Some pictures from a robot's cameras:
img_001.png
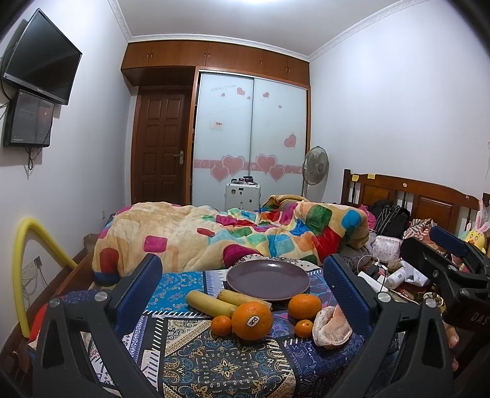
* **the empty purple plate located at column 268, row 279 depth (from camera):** 44.5 centimetres
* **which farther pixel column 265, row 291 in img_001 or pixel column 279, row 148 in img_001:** Pixel column 279, row 148 in img_001
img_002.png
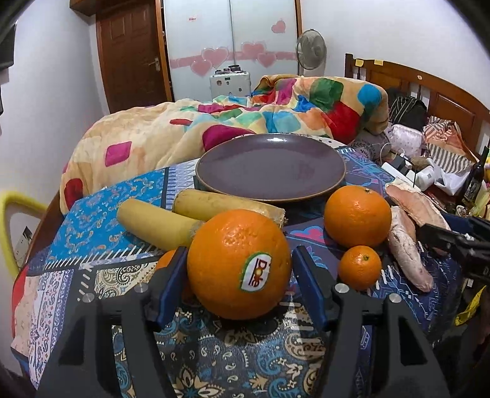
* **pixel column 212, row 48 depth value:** 153.0 centimetres
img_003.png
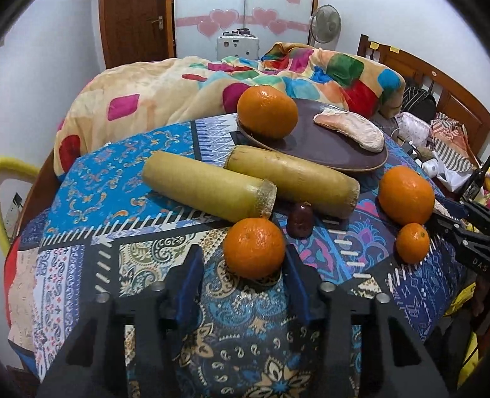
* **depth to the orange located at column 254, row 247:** 9.8 centimetres
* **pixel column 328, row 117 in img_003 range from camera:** 24.1 centimetres
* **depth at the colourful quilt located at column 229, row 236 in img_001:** 74.6 centimetres
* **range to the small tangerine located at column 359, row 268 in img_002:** 10.7 centimetres
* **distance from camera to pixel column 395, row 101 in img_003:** 51.9 centimetres
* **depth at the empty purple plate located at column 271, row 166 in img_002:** 26.2 centimetres
